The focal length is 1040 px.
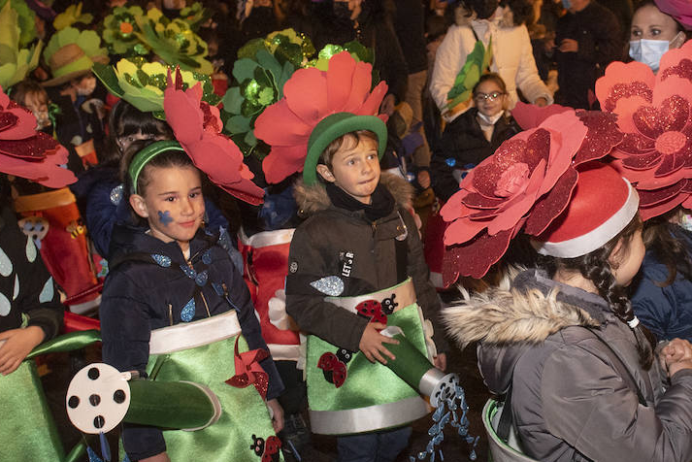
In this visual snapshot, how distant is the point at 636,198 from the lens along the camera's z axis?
226 cm

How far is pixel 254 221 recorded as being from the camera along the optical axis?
16.5 feet

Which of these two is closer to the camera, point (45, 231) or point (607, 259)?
point (607, 259)

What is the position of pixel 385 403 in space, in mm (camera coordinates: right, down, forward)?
(143, 616, 3703)

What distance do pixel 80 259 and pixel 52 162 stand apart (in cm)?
277

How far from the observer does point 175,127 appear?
10.4 ft

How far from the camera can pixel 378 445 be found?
387 centimetres

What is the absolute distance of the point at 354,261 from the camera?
147 inches

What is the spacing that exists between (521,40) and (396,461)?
3556 millimetres

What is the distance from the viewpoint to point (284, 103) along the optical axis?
3622mm

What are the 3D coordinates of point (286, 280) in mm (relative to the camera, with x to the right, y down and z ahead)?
(-211, 180, 3740)

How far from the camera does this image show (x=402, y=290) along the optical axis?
3.81 m

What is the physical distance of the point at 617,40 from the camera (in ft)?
34.3

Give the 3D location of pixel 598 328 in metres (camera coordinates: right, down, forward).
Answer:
(0.54, 0.21, 2.20)

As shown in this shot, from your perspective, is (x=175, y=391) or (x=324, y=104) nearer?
(x=175, y=391)

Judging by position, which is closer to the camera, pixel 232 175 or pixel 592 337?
pixel 592 337

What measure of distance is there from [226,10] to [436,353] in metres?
10.6

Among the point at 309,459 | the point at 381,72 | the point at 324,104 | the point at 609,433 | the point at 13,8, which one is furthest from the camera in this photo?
the point at 381,72

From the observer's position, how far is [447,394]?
3.12 m

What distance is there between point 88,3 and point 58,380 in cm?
910

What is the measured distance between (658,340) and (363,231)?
119cm

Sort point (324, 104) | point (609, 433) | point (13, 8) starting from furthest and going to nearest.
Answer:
point (13, 8) > point (324, 104) > point (609, 433)

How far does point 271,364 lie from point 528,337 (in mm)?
1572
